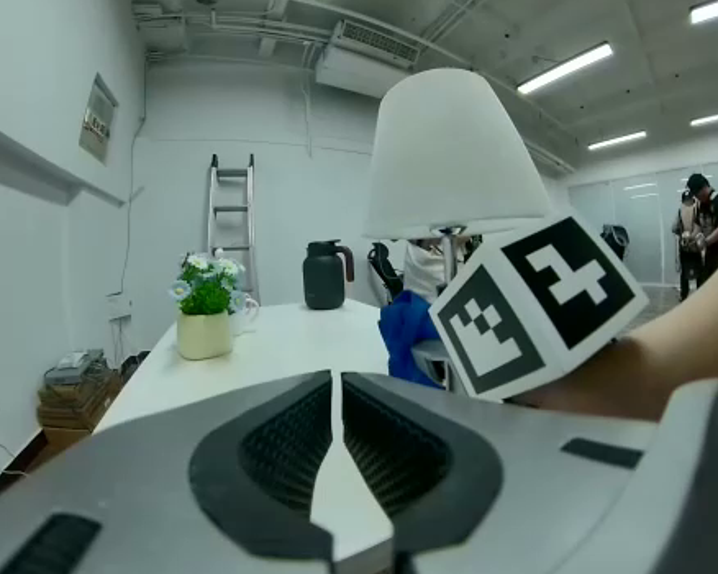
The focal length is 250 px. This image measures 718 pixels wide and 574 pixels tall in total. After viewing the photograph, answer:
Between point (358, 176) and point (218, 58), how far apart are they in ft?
6.55

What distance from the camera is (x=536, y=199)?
6.92 inches

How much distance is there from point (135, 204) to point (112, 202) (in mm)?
289

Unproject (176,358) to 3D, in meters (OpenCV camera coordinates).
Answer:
(-0.331, 0.142, 0.388)

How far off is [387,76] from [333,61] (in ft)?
1.97

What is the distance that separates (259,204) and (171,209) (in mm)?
841

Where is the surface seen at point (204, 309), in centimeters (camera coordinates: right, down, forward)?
(-26.8, 4.5, 38.8)

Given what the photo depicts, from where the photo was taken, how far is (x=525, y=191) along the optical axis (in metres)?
0.17

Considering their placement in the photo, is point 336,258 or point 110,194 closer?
point 336,258

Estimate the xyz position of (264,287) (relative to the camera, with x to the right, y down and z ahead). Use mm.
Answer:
(-911, 22, 2309)

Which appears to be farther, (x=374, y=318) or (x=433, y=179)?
(x=374, y=318)

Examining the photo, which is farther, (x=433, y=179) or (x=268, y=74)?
(x=268, y=74)

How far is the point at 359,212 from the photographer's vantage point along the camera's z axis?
8.773 feet

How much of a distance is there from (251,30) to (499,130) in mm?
2804

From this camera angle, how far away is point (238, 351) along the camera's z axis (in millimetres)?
450

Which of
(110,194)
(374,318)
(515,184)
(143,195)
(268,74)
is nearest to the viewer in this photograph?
(515,184)

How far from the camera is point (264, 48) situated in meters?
1.75

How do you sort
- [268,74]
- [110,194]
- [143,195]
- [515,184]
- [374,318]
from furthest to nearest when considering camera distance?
[268,74]
[143,195]
[110,194]
[374,318]
[515,184]

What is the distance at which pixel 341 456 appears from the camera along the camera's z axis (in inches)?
8.84

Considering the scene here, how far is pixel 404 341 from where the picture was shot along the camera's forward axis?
0.849 feet

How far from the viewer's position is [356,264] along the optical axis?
274.0 cm

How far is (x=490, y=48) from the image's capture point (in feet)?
7.04

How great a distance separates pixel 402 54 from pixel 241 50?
1719mm
